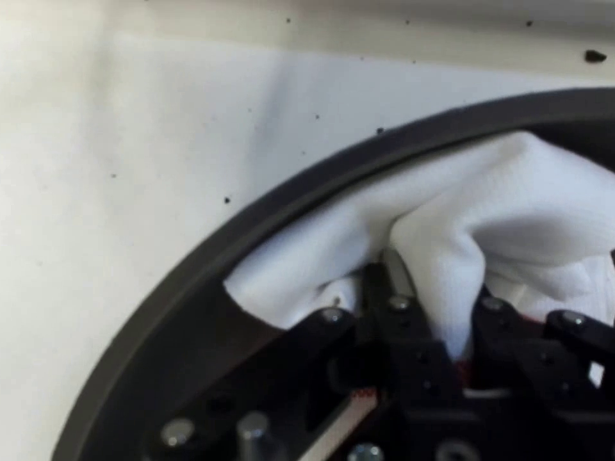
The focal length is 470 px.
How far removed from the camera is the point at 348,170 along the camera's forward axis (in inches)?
5.19

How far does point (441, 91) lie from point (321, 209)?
0.203 ft

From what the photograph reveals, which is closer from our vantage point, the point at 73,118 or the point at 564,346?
the point at 564,346

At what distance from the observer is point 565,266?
144 mm

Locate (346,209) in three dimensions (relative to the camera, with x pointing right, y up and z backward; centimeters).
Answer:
(1.2, 0.7, -14.5)

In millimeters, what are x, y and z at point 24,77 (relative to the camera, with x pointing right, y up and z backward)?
(-95, 51, -163)

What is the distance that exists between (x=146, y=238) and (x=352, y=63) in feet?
0.318

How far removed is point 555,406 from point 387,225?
76 mm

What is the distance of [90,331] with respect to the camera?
184 millimetres

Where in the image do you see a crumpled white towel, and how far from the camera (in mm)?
(533, 198), 128 mm

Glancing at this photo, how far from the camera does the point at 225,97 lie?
0.164m

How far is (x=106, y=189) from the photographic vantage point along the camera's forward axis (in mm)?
171

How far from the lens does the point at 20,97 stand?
0.538ft

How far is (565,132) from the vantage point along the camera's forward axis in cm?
13.0

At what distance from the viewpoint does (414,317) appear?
4.75 inches

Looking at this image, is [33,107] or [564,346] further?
[33,107]

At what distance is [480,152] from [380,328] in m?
0.058

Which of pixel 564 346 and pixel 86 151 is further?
pixel 86 151
